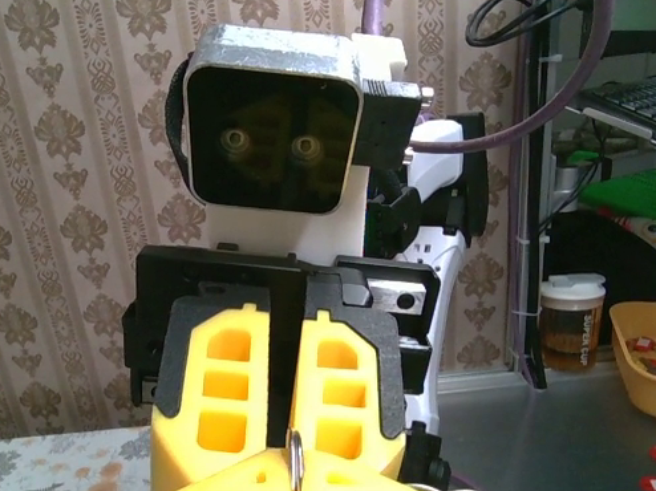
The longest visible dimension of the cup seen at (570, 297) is 143 mm.
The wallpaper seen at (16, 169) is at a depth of 700 mm.
